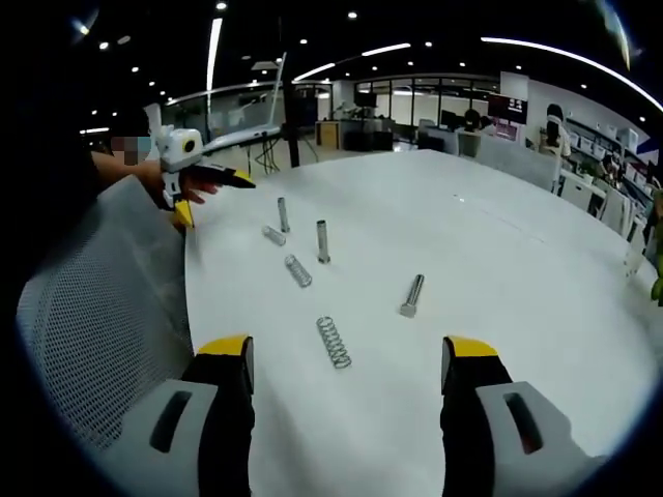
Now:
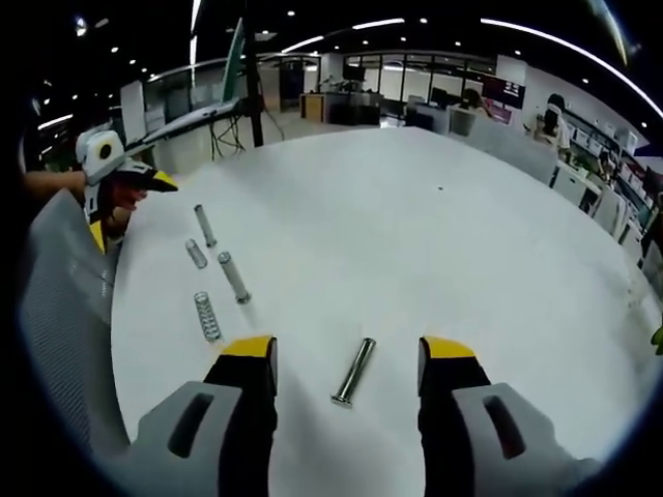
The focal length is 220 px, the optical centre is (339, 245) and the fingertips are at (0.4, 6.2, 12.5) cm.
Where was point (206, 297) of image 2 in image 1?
[294, 259]
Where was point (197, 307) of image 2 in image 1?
[287, 266]
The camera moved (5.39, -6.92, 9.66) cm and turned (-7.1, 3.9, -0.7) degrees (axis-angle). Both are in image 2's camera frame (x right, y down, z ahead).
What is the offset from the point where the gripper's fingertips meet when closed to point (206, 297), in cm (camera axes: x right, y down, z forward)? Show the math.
Same point in image 1: (294, 259)
Lens distortion: too large to triangulate
Depth ≈ 19.2 cm
Right of the camera ≈ -13.7 cm
Down from the camera ≈ 5.4 cm
Offset = (right, down, depth) - fingertips = (-13.7, 5.4, 19.2) - (0.4, 6.2, 12.5) = (-14.1, -0.8, 6.7) cm
Between the fingers? no
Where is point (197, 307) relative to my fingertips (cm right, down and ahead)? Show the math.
Same point in image 1: (287, 266)
Lens distortion: too large to triangulate
Depth ≈ 18.2 cm
Right of the camera ≈ -14.3 cm
Down from the camera ≈ 6.3 cm
Offset = (right, down, depth) - fingertips = (-14.3, 6.3, 18.2) - (0.4, 6.2, 12.5) = (-14.7, 0.1, 5.7) cm
Between the fingers? no
